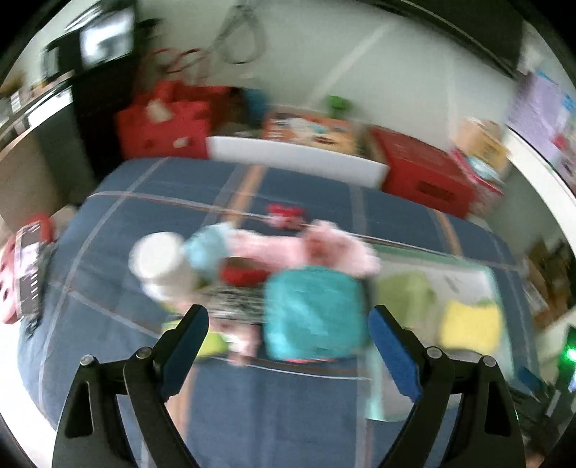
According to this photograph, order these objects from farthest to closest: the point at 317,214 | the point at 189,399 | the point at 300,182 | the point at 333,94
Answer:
the point at 333,94 > the point at 300,182 > the point at 317,214 > the point at 189,399

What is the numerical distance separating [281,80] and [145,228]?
23.69 inches

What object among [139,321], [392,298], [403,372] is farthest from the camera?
[392,298]

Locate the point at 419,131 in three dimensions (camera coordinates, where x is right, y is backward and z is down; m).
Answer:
(0.479, -0.612, -0.418)

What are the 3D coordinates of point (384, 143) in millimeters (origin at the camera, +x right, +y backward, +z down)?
(276, -534, -296)

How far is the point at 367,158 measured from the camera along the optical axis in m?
0.566

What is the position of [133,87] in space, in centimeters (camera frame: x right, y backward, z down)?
(-46.9, -41.7, -49.0)

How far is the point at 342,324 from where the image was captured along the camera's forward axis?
0.560 ft

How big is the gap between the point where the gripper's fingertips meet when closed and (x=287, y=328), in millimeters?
45

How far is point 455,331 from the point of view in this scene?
21.4cm

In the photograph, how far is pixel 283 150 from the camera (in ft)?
1.462

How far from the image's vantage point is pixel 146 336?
0.692 feet

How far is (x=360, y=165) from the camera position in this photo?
449 millimetres

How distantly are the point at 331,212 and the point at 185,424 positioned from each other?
0.372 metres

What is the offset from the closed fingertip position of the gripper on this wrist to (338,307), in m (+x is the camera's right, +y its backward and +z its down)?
(0.044, -0.047, 0.015)

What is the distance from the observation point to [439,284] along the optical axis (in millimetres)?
299

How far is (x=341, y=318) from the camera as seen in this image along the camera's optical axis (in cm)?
17.3

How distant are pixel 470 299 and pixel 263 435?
38.5 centimetres

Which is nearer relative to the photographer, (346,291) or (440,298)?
(346,291)

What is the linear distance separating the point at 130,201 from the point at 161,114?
0.809ft

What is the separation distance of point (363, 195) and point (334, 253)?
0.757 feet

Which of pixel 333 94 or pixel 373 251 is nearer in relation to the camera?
pixel 373 251

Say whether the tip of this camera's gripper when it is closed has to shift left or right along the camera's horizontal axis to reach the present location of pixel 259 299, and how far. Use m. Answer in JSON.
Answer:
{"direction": "left", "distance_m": 0.025}

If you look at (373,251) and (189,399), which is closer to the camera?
(189,399)

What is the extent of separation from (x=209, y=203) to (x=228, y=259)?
146 millimetres

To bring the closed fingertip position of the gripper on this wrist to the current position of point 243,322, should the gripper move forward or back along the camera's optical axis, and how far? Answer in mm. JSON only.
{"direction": "forward", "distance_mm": 46}

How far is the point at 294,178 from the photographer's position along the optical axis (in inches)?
16.58
